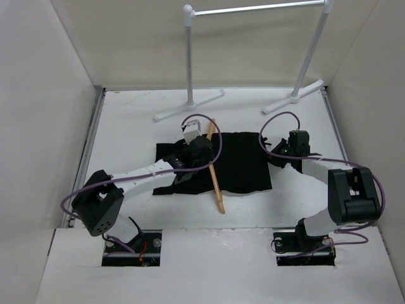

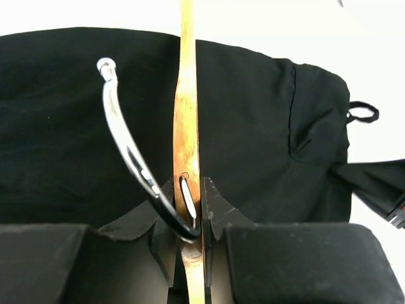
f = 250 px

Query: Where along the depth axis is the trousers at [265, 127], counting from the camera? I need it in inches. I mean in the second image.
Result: 9.7 inches
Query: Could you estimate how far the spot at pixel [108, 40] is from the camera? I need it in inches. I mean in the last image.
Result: 7.4 inches
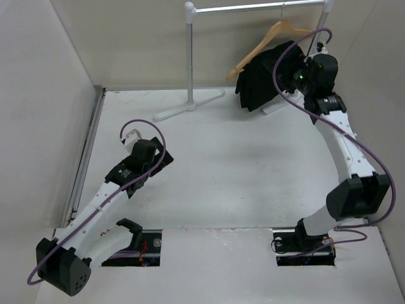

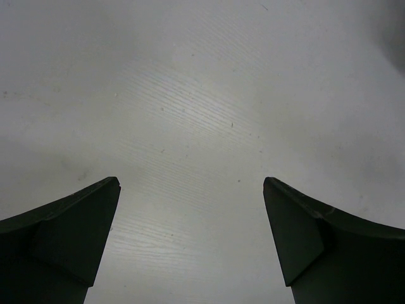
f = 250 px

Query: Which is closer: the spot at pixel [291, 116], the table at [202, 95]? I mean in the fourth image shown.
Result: the table at [202, 95]
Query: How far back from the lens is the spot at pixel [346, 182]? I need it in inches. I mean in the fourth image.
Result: 16.2 inches
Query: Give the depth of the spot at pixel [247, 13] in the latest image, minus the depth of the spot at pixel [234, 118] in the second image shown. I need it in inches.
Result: 2.2 inches
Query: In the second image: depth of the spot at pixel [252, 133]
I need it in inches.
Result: 9.4 inches
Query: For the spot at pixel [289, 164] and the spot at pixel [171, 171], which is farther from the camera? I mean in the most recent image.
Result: the spot at pixel [289, 164]
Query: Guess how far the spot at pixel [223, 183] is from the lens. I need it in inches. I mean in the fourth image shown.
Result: 12.2 inches
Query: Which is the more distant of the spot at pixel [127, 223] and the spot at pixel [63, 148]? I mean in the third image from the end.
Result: the spot at pixel [63, 148]
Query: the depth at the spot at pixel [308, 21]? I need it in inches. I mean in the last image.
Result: 12.8 inches
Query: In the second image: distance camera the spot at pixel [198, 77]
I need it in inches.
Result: 8.3 inches
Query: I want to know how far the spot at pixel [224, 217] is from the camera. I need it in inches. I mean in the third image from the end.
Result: 3.3 inches
